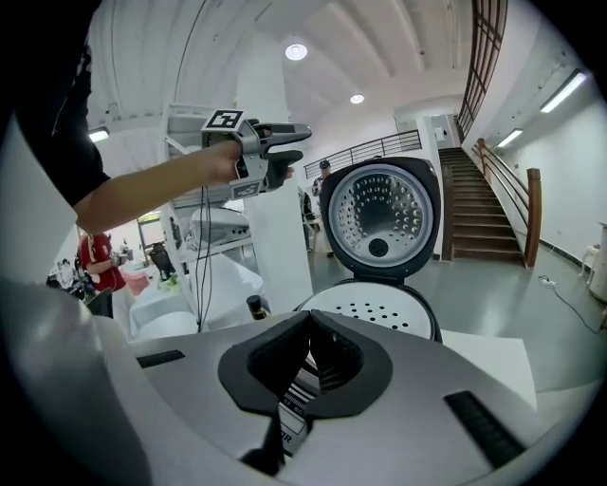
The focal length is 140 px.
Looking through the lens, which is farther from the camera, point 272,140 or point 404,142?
point 404,142

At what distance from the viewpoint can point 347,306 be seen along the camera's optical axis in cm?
31.4

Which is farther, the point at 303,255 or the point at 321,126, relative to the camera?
the point at 321,126

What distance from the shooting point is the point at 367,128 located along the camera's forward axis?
521.5 centimetres

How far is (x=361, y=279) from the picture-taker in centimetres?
35.2

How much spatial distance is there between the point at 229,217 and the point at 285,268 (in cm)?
47.8

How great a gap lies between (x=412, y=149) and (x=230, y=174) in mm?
6959

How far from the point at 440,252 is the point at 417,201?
2.160 meters

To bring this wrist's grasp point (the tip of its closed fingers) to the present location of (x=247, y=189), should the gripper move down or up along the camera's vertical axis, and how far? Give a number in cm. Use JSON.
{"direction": "up", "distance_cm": 13.6}

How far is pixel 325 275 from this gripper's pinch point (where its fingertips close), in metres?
2.025

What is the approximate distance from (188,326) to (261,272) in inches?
21.30

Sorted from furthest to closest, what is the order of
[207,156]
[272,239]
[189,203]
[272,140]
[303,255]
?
[189,203]
[303,255]
[272,239]
[272,140]
[207,156]

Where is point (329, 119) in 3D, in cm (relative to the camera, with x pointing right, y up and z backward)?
(93.2, 612.3, -584.3)

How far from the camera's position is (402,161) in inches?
8.60

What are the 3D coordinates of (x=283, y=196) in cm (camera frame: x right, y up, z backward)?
(-15.4, 24.8, -76.7)

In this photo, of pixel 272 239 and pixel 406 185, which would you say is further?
pixel 272 239

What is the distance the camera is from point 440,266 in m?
1.523

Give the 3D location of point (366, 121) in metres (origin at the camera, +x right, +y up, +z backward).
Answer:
(2.511, 5.402, -5.109)

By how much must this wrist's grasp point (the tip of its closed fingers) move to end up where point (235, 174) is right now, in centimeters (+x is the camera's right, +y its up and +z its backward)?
(-11.3, 16.1, -9.5)

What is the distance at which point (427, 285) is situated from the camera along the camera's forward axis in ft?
4.193

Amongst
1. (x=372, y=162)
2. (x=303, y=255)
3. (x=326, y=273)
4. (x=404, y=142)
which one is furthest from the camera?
(x=404, y=142)

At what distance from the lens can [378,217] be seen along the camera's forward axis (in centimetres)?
30.0

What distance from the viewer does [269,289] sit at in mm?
847

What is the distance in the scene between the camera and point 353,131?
5.593 m

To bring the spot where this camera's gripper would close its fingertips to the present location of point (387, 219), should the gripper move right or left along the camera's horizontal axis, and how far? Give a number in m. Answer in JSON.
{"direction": "right", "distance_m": 0.175}

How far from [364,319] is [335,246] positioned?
191mm

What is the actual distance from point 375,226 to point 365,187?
9.0cm
